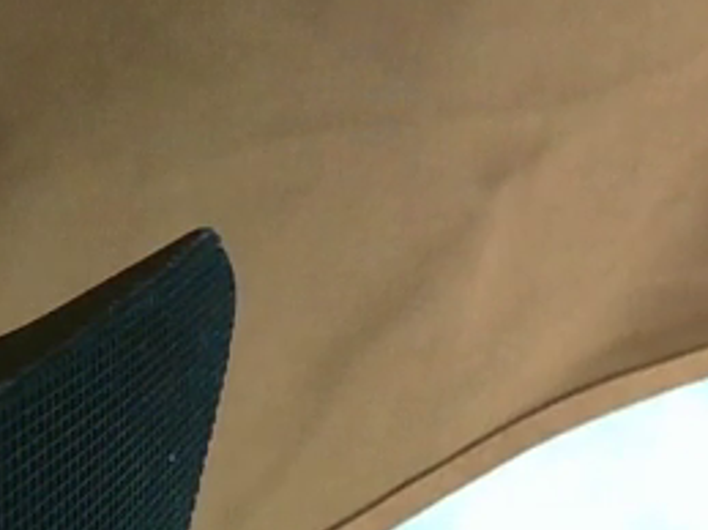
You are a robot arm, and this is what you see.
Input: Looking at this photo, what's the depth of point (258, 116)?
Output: 19.5 centimetres
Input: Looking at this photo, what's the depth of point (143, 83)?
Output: 18.2 centimetres
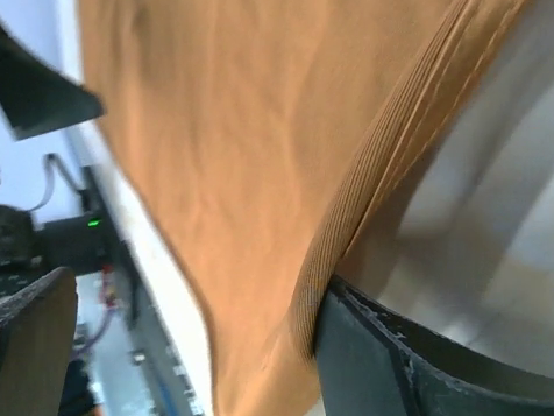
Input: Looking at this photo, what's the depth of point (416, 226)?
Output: 13.7 centimetres
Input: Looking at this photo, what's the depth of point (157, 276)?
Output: 38.6 centimetres
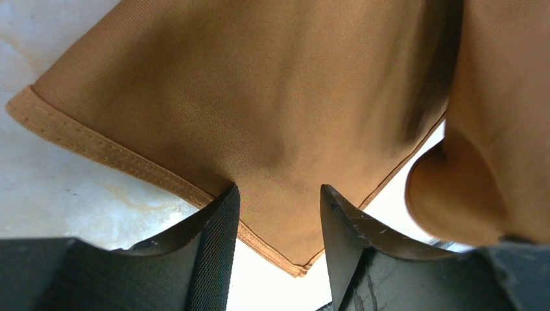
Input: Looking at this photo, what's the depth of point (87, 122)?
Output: 9.2 centimetres
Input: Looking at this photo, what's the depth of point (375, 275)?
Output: 6.1 centimetres
